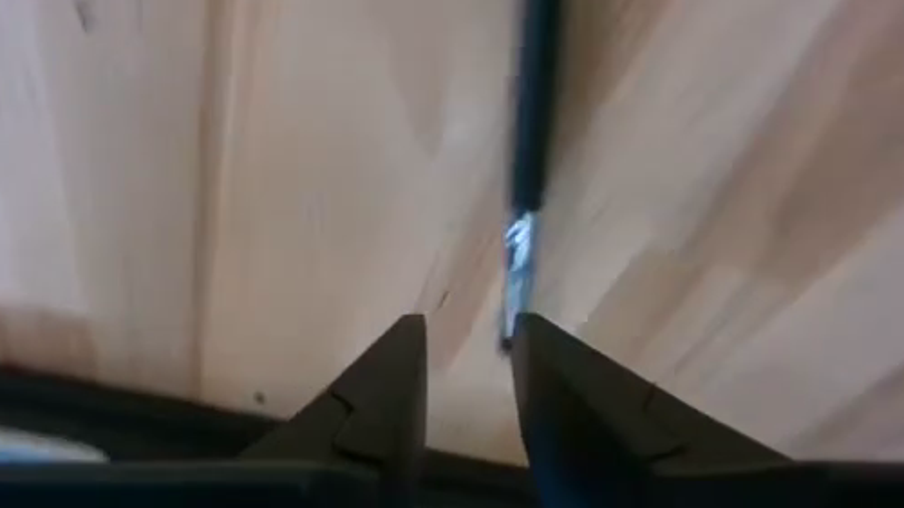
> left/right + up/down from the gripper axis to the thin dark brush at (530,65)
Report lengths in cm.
Right 1.0 cm, up 4.8 cm
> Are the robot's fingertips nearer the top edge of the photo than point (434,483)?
Yes
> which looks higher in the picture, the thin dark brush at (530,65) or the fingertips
The thin dark brush at (530,65)
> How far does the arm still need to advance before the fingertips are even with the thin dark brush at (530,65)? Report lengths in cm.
About 1.4 cm
